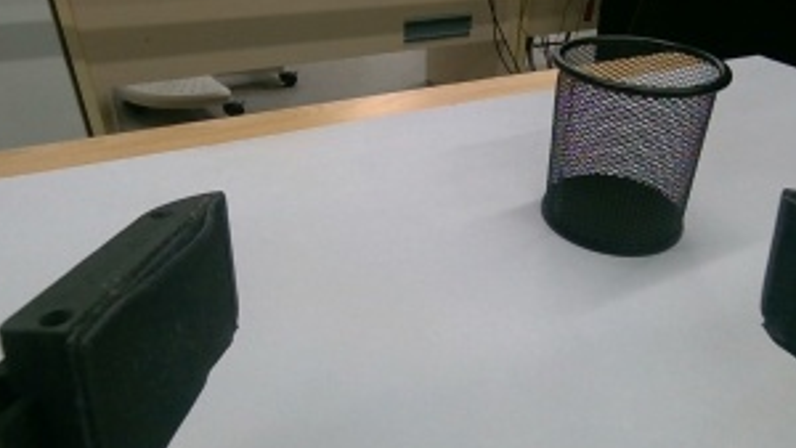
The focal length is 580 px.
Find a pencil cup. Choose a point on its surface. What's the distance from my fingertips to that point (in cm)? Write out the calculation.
Where the fingertips would meet: at (485, 218), depth: about 11.4 cm
Pencil cup: at (635, 141), depth: about 28.3 cm
Ahead = object depth - fingertip depth = 28.3 - 11.4 = 16.9 cm
Right of the fingertips: about 8.8 cm
Down from the fingertips: about -2.6 cm
Total distance = sqrt(ahead^2 + right^2 + down^2) = sqrt(16.9^2 + 8.8^2 + (-2.6)^2) = 19.2 cm
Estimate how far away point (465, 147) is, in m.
0.427
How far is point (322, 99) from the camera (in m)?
2.118
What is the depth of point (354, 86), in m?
2.244
